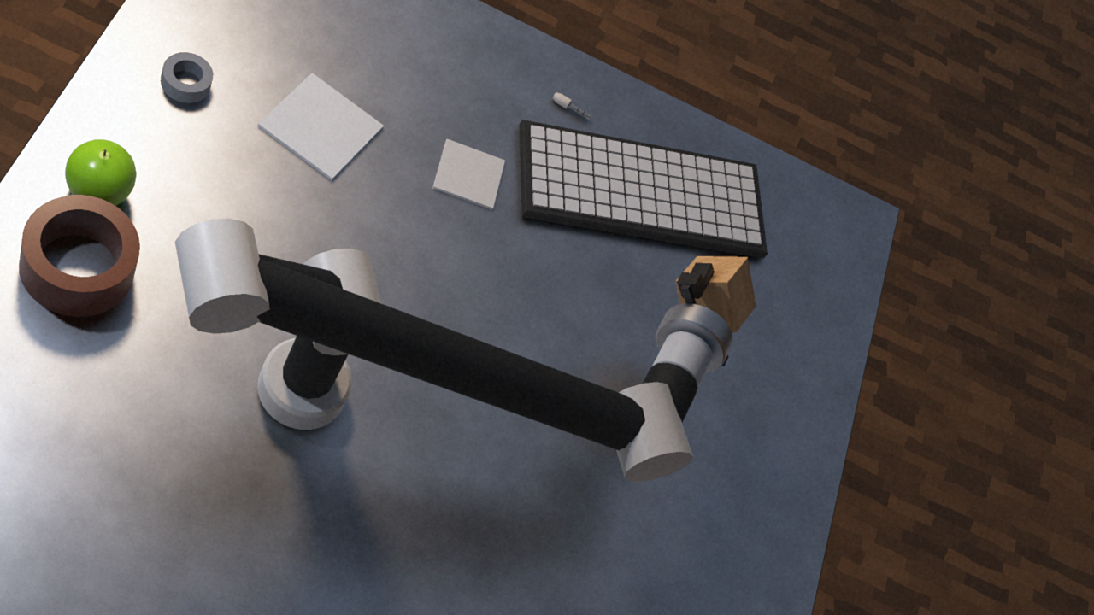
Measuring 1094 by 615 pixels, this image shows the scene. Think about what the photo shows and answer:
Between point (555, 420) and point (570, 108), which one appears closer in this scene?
point (555, 420)

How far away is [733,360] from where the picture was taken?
176.7 centimetres

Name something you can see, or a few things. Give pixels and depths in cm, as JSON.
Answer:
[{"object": "keyboard", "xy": [640, 190], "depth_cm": 182.6}]

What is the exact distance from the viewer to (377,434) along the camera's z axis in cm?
156.8

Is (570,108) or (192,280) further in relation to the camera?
(570,108)

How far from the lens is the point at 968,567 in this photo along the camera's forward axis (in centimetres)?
274.6

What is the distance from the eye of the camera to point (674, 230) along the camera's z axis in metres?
1.813

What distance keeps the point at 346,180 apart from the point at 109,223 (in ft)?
0.912

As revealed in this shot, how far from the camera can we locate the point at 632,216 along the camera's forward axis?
179.9 cm

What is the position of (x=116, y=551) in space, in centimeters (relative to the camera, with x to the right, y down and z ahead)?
(-38.8, 22.0, 142.0)

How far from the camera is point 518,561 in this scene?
155.1 centimetres

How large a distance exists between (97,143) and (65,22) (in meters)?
1.224

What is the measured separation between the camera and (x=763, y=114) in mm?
3131

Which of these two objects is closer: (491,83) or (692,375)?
(692,375)

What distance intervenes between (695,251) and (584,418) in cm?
43.8

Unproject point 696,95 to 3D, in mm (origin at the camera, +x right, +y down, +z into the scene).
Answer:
(293, -418, 3095)

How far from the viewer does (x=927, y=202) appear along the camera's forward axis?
3.164 meters

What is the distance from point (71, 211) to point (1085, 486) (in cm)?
207.5
